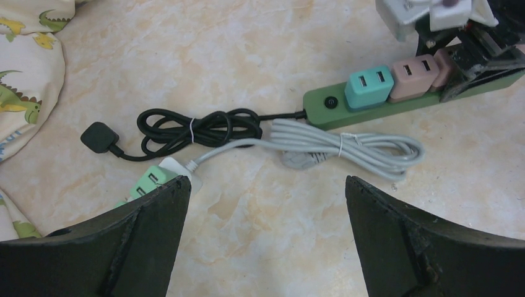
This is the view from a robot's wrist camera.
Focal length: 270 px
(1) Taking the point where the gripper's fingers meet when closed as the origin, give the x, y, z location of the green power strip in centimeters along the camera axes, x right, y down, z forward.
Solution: 7.1, -5.8, 15.8
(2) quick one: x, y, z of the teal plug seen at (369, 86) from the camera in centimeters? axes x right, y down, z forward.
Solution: 10.2, -6.1, 26.4
